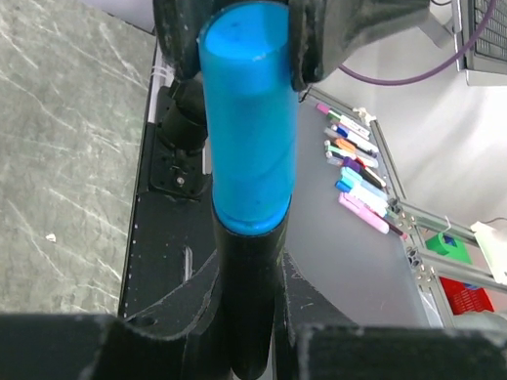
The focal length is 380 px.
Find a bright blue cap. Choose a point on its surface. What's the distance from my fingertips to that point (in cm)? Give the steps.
Where the fingertips would meet: pixel (257, 252), depth ~ 14.9 cm
Bright blue cap: pixel (250, 99), depth ~ 5.7 cm
Ahead = object depth - fingertip depth = 5.7 - 14.9 = -9.2 cm
Right of the fingertips ~ 0.3 cm
Down from the fingertips ~ -3.4 cm
Distance = sqrt(ahead**2 + right**2 + down**2) = sqrt((-9.2)**2 + 0.3**2 + (-3.4)**2) = 9.8 cm
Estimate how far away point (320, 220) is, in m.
0.63
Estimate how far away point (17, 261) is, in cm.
34.6
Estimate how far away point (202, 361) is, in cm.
7.0
